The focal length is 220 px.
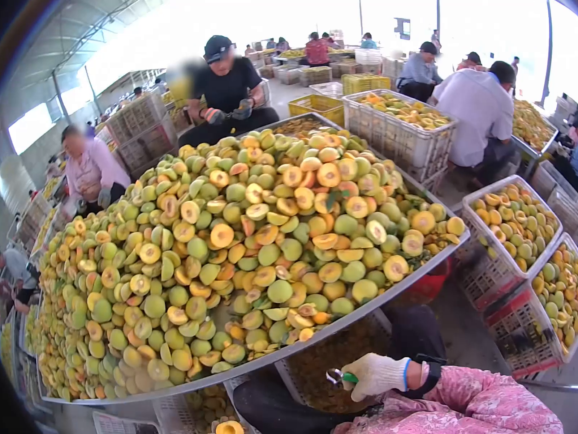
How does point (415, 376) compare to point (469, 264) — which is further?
point (469, 264)

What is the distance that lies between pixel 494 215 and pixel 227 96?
162.2cm

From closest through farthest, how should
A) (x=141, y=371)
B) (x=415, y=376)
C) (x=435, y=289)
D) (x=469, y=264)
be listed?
(x=415, y=376)
(x=141, y=371)
(x=469, y=264)
(x=435, y=289)

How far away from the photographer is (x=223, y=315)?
556mm

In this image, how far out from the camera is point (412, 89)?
6.371ft

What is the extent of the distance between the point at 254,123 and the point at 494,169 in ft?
5.593

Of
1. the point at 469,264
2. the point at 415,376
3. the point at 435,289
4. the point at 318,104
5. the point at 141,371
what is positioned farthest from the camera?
the point at 318,104

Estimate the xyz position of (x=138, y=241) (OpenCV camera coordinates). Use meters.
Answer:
(-0.468, 0.066, 0.570)

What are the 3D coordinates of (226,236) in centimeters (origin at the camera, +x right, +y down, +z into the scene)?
(-17.0, 5.1, 58.7)

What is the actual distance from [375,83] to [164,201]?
2.193m

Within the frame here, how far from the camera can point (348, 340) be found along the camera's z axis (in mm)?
672

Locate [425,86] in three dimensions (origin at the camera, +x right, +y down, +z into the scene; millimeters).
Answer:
(1483, -1519, 1838)

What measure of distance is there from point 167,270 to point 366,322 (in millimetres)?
646

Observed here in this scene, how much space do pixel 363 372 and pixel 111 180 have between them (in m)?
1.634

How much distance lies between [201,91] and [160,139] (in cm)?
59.3

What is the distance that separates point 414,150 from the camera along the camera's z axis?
31.40 inches

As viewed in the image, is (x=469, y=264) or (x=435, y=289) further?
(x=435, y=289)

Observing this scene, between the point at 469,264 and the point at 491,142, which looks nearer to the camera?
the point at 469,264

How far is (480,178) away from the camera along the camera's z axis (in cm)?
119.9

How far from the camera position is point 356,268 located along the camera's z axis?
1.697 feet

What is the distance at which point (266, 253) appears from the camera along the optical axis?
0.588 metres

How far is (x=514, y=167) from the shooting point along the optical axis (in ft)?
3.565

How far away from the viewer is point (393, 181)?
685 mm
